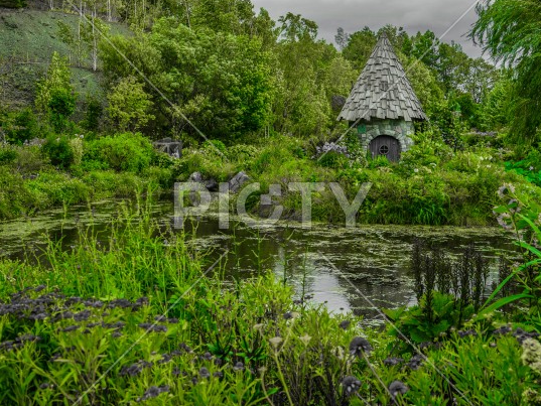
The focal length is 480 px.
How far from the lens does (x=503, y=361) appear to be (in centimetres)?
190

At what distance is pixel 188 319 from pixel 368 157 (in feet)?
40.9

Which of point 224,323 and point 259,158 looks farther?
point 259,158

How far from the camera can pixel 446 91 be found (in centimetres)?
4401

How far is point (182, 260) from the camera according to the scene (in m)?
4.12

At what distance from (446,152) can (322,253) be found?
318 inches

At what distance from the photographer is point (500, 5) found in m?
12.4

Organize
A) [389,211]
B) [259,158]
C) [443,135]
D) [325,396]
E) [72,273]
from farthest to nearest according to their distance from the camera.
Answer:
[443,135] > [259,158] > [389,211] > [72,273] > [325,396]

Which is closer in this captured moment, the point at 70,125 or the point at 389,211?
the point at 389,211

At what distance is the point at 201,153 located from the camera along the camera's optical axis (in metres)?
18.9

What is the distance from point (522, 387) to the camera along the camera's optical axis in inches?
66.1

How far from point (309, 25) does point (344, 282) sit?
35.3 metres

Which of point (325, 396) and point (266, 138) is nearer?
point (325, 396)

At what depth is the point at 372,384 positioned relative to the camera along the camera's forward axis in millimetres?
2575

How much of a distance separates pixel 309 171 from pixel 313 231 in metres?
3.09

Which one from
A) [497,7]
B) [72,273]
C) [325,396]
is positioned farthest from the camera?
[497,7]

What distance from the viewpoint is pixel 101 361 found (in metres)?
2.03

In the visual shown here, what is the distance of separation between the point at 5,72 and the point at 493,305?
3640cm

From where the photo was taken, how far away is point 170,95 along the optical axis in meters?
25.5

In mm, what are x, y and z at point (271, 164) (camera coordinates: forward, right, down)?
(13953, 31, -1113)

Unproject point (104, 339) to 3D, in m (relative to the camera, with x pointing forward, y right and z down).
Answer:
(1.94, -0.67, 0.55)

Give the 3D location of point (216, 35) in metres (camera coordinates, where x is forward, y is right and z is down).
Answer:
(27.61, -3.12, -9.60)

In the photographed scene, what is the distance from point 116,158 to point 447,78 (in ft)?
126
